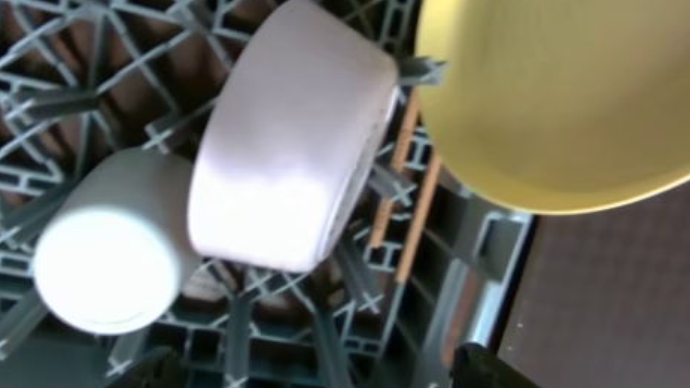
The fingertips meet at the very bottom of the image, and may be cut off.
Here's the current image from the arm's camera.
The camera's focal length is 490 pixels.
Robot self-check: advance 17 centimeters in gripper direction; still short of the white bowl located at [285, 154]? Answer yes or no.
No.
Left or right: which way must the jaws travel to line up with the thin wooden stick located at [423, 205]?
right
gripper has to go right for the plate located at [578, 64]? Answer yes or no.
Yes.
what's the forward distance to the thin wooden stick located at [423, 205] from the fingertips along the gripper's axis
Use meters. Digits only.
0.194
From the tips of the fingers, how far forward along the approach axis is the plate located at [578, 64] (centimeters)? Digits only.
12.9
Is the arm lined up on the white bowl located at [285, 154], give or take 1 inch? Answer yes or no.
Yes.
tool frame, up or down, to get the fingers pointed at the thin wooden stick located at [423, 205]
down
